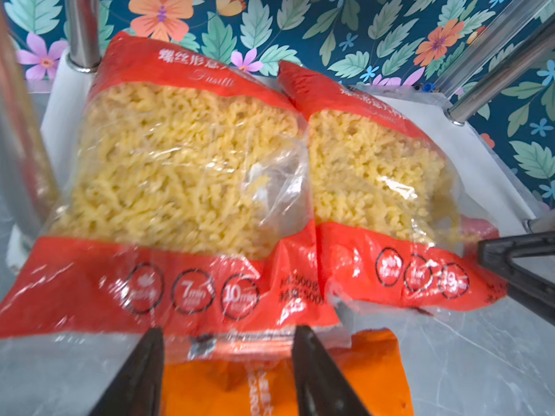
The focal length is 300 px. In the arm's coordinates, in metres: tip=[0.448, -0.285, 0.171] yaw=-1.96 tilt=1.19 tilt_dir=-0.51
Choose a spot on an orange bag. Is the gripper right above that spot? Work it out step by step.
Orange bag: pixel (220, 398)
Going straight down, the gripper lands at: (170, 396)
Gap right in the picture ≈ 0.024 m
Gap up in the picture ≈ -0.004 m
Picture right, in the arm's axes = (cos(yaw), sin(yaw)) = (cos(-1.96), sin(-1.96)) = (-0.379, -0.925)
Picture up, in the arm's axes = (-sin(yaw), cos(yaw)) = (0.925, -0.379)
Move = gap right × picture right + gap up × picture up = 0.024 × (-0.379, -0.925) + (-0.004) × (0.925, -0.379) = (-0.013, -0.021) m
Goal = tip + move = (0.448, -0.285) + (-0.013, -0.021) = (0.435, -0.306) m
Length of the move = √((-0.013)² + (-0.021)²) = 0.025 m
Lined up (within 0.02 m)? 0.025 ≥ 0.02, so no
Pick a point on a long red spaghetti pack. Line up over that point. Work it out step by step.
Long red spaghetti pack: pixel (178, 244)
Going straight down, the gripper lands at: (170, 396)
Gap right in the picture ≈ -0.018 m (measured parallel to the ground, though from here the point appears right of the landing spot)
Gap up in the picture ≈ 0.051 m
Picture right, in the arm's axes = (cos(yaw), sin(yaw)) = (cos(-1.96), sin(-1.96)) = (-0.379, -0.925)
Picture up, in the arm's axes = (-sin(yaw), cos(yaw)) = (0.925, -0.379)
Move = gap right × picture right + gap up × picture up = -0.018 × (-0.379, -0.925) + 0.051 × (0.925, -0.379) = (0.054, -0.003) m
Goal = tip + move = (0.448, -0.285) + (0.054, -0.003) = (0.502, -0.288) m
Length of the move = √(0.054² + (-0.003)²) = 0.054 m
Lined up already (within 0.02 m)? 0.054 ≥ 0.02, so no
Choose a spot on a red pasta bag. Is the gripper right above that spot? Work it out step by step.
Red pasta bag: pixel (398, 239)
Going straight down, the gripper lands at: (170, 396)
Gap right in the picture ≈ 0.127 m
Gap up in the picture ≈ 0.074 m
Picture right, in the arm's axes = (cos(yaw), sin(yaw)) = (cos(-1.96), sin(-1.96)) = (-0.379, -0.925)
Picture up, in the arm's axes = (-sin(yaw), cos(yaw)) = (0.925, -0.379)
Move = gap right × picture right + gap up × picture up = 0.127 × (-0.379, -0.925) + 0.074 × (0.925, -0.379) = (0.020, -0.146) m
Goal = tip + move = (0.448, -0.285) + (0.020, -0.146) = (0.468, -0.431) m
Length of the move = √(0.020² + (-0.146)²) = 0.147 m
Lined up (within 0.02 m)? 0.147 ≥ 0.02, so no
